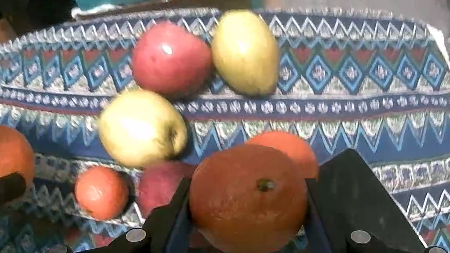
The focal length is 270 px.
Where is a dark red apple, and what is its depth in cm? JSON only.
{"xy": [172, 62], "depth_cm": 21.8}
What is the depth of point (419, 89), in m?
0.258
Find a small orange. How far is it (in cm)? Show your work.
Position in the image: (292, 145)
Endpoints: (261, 133), (318, 167)
Apparent size = sqrt((318 - 261)**2 + (167 - 133)**2) = 66 px
Real size ~ 4.9 cm
Distance = focal length * real size / apparent size = 270 * 4.9 / 66 = 20.0 cm
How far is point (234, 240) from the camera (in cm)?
8.8
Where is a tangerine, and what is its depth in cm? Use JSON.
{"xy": [248, 197], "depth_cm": 8.6}
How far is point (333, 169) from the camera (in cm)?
22.8
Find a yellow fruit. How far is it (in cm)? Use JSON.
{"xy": [243, 48], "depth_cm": 22.9}
